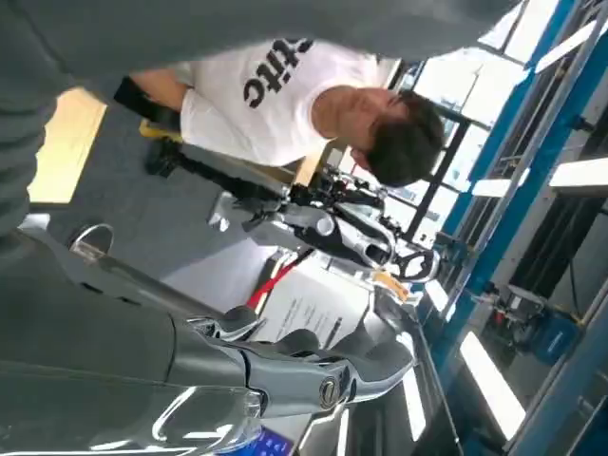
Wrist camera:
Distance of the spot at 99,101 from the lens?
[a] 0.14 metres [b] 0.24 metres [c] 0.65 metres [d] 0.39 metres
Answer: c
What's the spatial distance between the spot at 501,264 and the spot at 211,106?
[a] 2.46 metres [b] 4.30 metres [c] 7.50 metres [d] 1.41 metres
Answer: b
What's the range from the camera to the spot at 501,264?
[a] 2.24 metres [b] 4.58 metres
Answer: b
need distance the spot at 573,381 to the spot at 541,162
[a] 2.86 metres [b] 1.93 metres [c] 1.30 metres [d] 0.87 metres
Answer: a
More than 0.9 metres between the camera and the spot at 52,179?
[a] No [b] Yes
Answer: a
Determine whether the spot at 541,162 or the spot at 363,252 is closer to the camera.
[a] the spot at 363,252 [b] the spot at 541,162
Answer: a
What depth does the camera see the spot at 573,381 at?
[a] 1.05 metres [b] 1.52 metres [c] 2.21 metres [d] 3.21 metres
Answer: c
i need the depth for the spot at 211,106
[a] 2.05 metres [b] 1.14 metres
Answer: b
